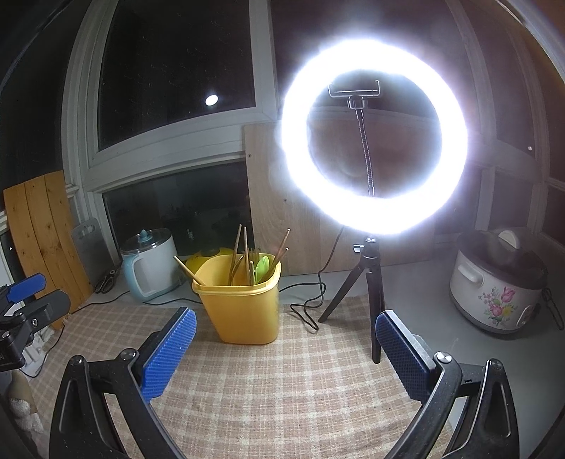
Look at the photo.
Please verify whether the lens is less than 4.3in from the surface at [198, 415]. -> No.
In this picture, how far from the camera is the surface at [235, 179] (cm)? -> Approx. 61.8cm.
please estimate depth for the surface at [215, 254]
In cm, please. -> Approx. 50.7cm.
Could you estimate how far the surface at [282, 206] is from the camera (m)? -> Approx. 0.541m.
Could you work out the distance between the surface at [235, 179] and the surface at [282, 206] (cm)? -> Approx. 18.9cm.
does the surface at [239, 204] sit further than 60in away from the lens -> No.
